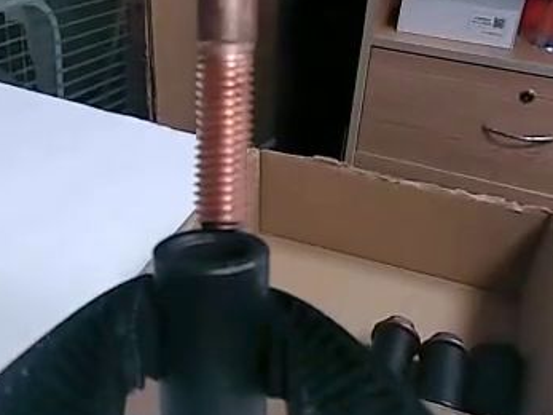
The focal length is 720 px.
**Tell me how far into the scene the spot at <24, 328> sits, measured from the camera.
[A] 12.5 inches
[B] 21.7 inches**
A

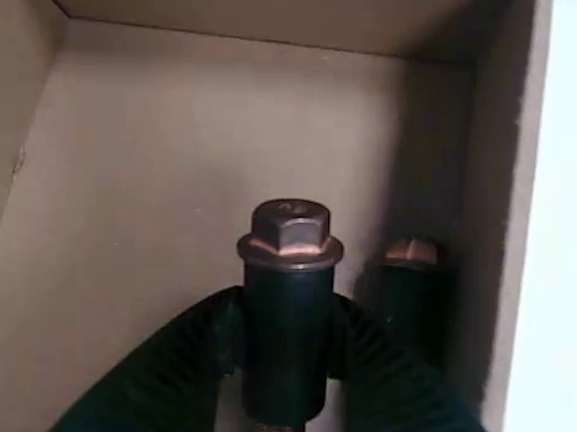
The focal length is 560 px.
**Tell me how far into the scene the spot at <559, 298> sits, measured from the camera.
[A] 2.9 inches
[B] 6.3 inches**
B

